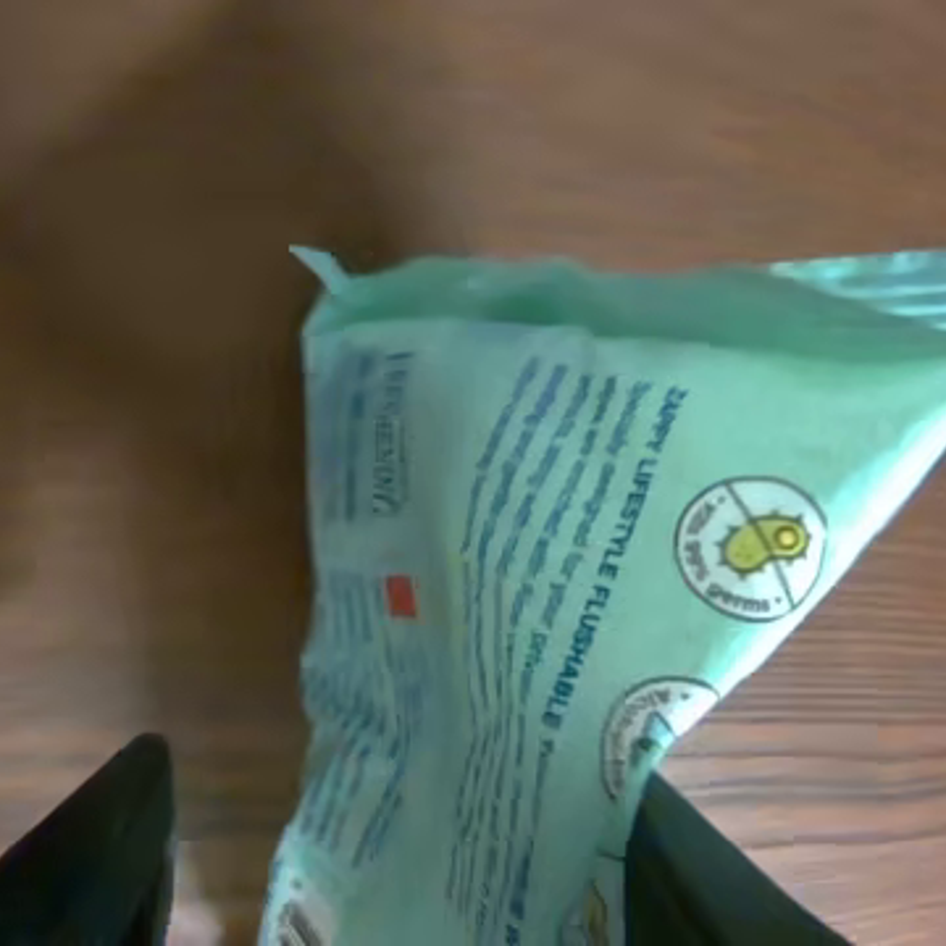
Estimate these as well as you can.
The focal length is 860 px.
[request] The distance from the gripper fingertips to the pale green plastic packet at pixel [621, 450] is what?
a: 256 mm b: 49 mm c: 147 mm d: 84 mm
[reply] b
